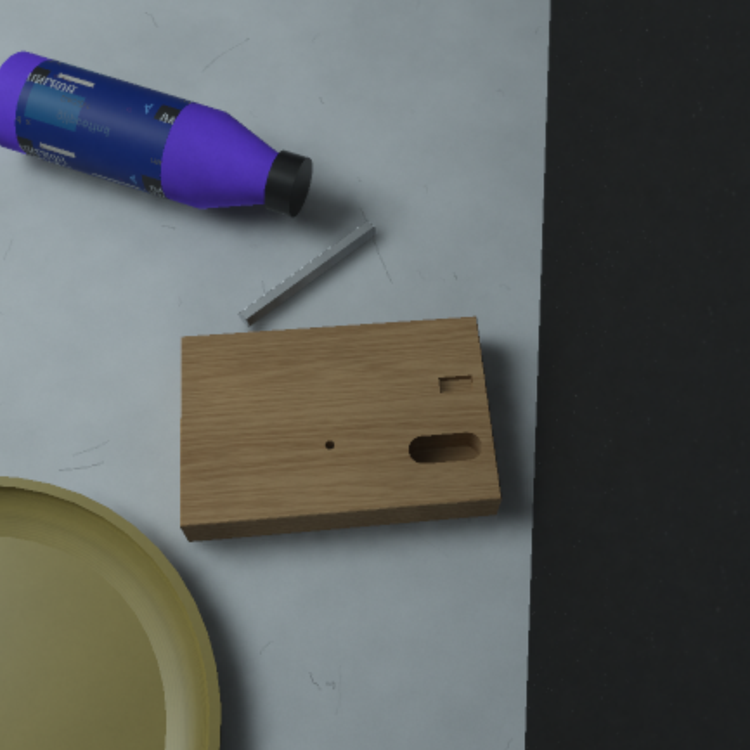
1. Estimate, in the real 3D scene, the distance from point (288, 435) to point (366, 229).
12 centimetres
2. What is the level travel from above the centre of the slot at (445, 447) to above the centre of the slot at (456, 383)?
3 centimetres
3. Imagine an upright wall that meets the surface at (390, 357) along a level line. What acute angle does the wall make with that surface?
90 degrees
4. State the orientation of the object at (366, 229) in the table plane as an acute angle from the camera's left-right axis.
41 degrees
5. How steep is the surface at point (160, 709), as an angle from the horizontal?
3 degrees
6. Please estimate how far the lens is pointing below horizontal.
65 degrees
